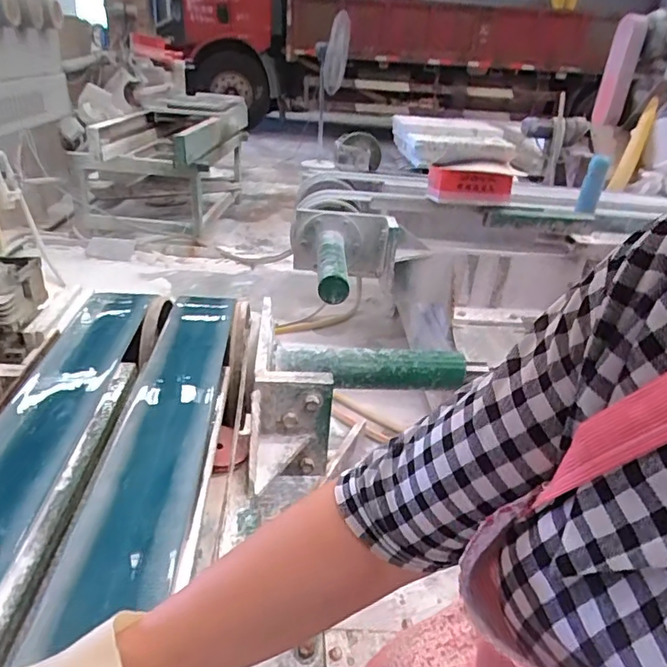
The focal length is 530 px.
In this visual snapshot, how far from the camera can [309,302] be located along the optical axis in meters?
2.83

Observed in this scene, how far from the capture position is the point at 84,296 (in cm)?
107.2

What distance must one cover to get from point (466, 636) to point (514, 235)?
1.50 m

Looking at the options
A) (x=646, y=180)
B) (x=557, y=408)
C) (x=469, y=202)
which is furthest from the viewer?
(x=646, y=180)

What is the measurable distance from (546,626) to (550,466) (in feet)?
0.22

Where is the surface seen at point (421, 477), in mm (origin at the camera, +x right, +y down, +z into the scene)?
(47, 77, 284)

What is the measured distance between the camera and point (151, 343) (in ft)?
3.14

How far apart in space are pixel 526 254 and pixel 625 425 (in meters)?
1.80

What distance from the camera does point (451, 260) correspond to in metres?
1.90

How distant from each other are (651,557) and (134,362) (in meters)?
0.79

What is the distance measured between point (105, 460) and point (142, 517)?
117 mm

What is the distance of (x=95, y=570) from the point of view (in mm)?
512

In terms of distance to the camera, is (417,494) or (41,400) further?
(41,400)

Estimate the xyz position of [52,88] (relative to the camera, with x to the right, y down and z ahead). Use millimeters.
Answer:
(-305, -266, 575)

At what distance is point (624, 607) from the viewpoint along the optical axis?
0.644 feet

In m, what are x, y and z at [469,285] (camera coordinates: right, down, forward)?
(0.493, -0.174, 1.931)

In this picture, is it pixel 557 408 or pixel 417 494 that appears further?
pixel 417 494

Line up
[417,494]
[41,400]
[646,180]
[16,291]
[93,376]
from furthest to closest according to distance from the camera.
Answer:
1. [646,180]
2. [16,291]
3. [93,376]
4. [41,400]
5. [417,494]

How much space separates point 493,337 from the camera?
1.86 m

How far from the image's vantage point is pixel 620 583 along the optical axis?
0.20 meters

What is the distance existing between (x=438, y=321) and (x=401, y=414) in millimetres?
398

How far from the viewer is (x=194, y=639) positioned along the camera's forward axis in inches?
12.04

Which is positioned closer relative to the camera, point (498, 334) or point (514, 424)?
point (514, 424)
